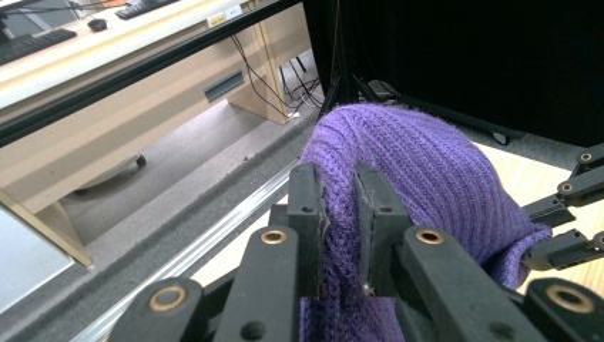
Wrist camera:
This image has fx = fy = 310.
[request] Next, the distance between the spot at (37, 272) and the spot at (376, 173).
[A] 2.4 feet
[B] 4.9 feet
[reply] [B] 4.9 feet
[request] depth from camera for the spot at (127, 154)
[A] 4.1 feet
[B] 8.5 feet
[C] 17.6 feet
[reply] [A] 4.1 feet
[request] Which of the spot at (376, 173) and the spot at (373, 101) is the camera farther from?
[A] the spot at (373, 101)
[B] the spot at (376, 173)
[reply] [A] the spot at (373, 101)
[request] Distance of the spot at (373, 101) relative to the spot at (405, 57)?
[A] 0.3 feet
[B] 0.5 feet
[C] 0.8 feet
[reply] [C] 0.8 feet
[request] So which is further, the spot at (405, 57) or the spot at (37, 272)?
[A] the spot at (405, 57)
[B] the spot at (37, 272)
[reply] [A] the spot at (405, 57)
